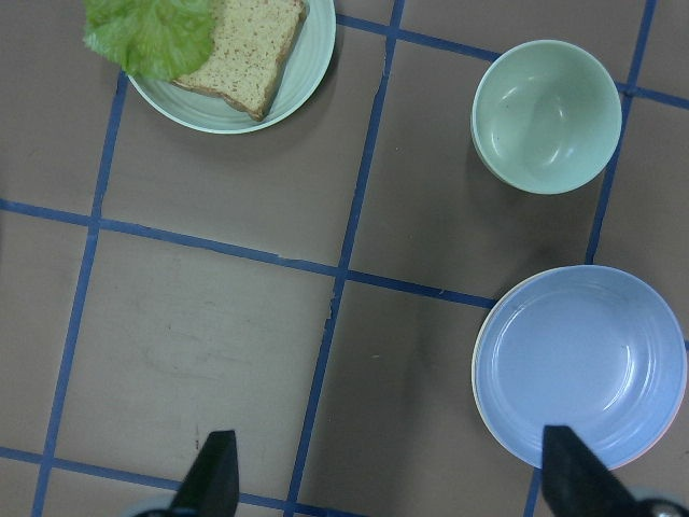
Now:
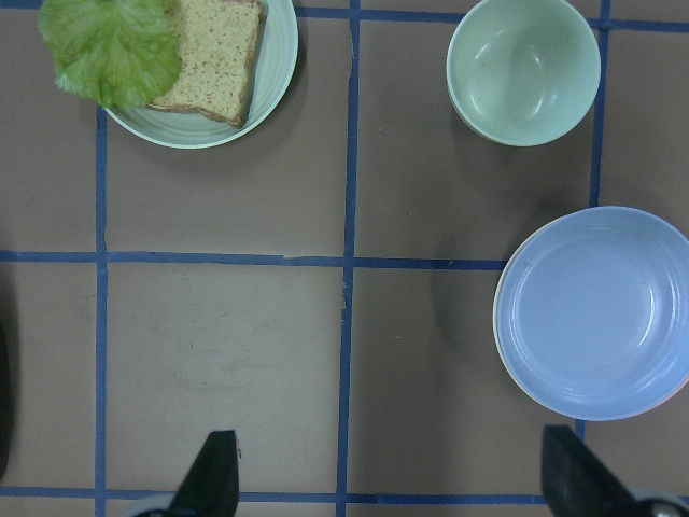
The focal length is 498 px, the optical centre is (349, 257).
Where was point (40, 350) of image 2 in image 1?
[13, 305]
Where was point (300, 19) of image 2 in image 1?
[339, 27]
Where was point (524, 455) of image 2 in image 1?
[478, 494]
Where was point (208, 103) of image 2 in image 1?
[232, 91]
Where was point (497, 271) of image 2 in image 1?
[485, 309]
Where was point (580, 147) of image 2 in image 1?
[586, 203]
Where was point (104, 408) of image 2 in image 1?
[68, 375]
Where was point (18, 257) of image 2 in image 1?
[10, 207]
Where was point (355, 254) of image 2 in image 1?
[350, 267]
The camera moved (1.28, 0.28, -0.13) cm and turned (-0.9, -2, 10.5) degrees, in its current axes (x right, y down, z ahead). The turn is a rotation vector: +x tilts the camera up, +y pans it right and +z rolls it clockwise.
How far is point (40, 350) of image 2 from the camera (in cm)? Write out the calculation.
In image 1: (13, 305)
Lens distortion: small
Corrected for the turn = (13, 305) rotated by (0.9, 2, -10.5) degrees = (52, 354)
Disparity in x = 52 - 40 = 12 px
Pixels from centre = 52 - 349 = -297 px
Depth = (focal length * move right - pixels from centre * move ahead) / disparity = (498 * 1.28 - (-297) * (-0.13)) / 12 = (637.44 - 38.61) / 12 = 598.83 / 12 = 49.9 cm
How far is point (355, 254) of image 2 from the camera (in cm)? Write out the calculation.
In image 1: (350, 267)
Lens distortion: small
Corrected for the turn = (350, 267) rotated by (0.9, 2, -10.5) degrees = (368, 257)
Disparity in x = 368 - 355 = 13 px
Pixels from centre = 368 - 349 = 19 px
Depth = (focal length * move right - pixels from centre * move ahead) / disparity = (498 * 1.28 - 19 * (-0.13)) / 13 = (637.44 - (-2.47)) / 13 = 639.91 / 13 = 49.2 cm
